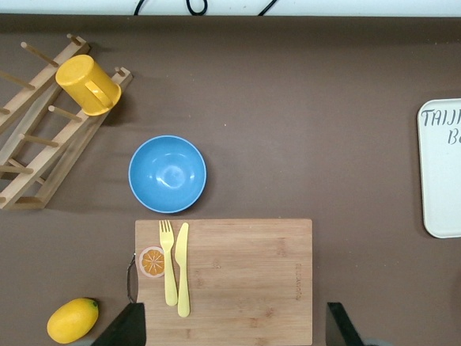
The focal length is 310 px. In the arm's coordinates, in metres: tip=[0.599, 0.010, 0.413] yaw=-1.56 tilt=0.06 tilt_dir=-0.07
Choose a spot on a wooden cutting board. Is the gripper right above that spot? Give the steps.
Wooden cutting board: pixel (250, 265)
Going straight down, the gripper lands at: (249, 221)
Gap right in the picture ~ -0.001 m
Gap up in the picture ~ -0.082 m
Picture right, in the arm's axes = (cos(yaw), sin(yaw)) = (cos(-1.56), sin(-1.56)) = (0.011, -1.000)
Picture up, in the arm's axes = (-sin(yaw), cos(yaw)) = (1.000, 0.011)
Move = gap right * picture right + gap up * picture up = -0.001 * (0.011, -1.000) + (-0.082) * (1.000, 0.011) = (-0.082, 0.000) m
New position = tip + move = (0.599, 0.010) + (-0.082, 0.000) = (0.517, 0.010) m
Distance to move = sqrt((-0.082)**2 + 0.000**2) = 0.082 m
Lined up (within 0.02 m)? 0.082 >= 0.02, so no
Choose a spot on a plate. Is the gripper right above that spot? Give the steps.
Plate: pixel (168, 173)
Going straight down, the gripper lands at: (249, 221)
Gap right in the picture ~ -0.151 m
Gap up in the picture ~ 0.092 m
Picture right, in the arm's axes = (cos(yaw), sin(yaw)) = (cos(-1.56), sin(-1.56)) = (0.011, -1.000)
Picture up, in the arm's axes = (-sin(yaw), cos(yaw)) = (1.000, 0.011)
Move = gap right * picture right + gap up * picture up = -0.151 * (0.011, -1.000) + 0.092 * (1.000, 0.011) = (0.090, 0.152) m
New position = tip + move = (0.599, 0.010) + (0.090, 0.152) = (0.689, 0.162) m
Distance to move = sqrt(0.090**2 + 0.152**2) = 0.177 m
Lined up (within 0.02 m)? 0.177 >= 0.02, so no
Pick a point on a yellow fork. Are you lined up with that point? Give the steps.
Yellow fork: pixel (166, 230)
Going straight down, the gripper lands at: (249, 221)
Gap right in the picture ~ -0.154 m
Gap up in the picture ~ -0.012 m
Picture right, in the arm's axes = (cos(yaw), sin(yaw)) = (cos(-1.56), sin(-1.56)) = (0.011, -1.000)
Picture up, in the arm's axes = (-sin(yaw), cos(yaw)) = (1.000, 0.011)
Move = gap right * picture right + gap up * picture up = -0.154 * (0.011, -1.000) + (-0.012) * (1.000, 0.011) = (-0.014, 0.154) m
New position = tip + move = (0.599, 0.010) + (-0.014, 0.154) = (0.585, 0.164) m
Distance to move = sqrt((-0.014)**2 + 0.154**2) = 0.155 m
Lined up (within 0.02 m)? 0.155 >= 0.02, so no
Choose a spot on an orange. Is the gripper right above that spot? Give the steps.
Orange: pixel (152, 263)
Going straight down, the gripper lands at: (249, 221)
Gap right in the picture ~ -0.182 m
Gap up in the picture ~ -0.073 m
Picture right, in the arm's axes = (cos(yaw), sin(yaw)) = (cos(-1.56), sin(-1.56)) = (0.011, -1.000)
Picture up, in the arm's axes = (-sin(yaw), cos(yaw)) = (1.000, 0.011)
Move = gap right * picture right + gap up * picture up = -0.182 * (0.011, -1.000) + (-0.073) * (1.000, 0.011) = (-0.075, 0.181) m
New position = tip + move = (0.599, 0.010) + (-0.075, 0.181) = (0.524, 0.191) m
Distance to move = sqrt((-0.075)**2 + 0.181**2) = 0.196 m
Lined up (within 0.02 m)? 0.196 >= 0.02, so no
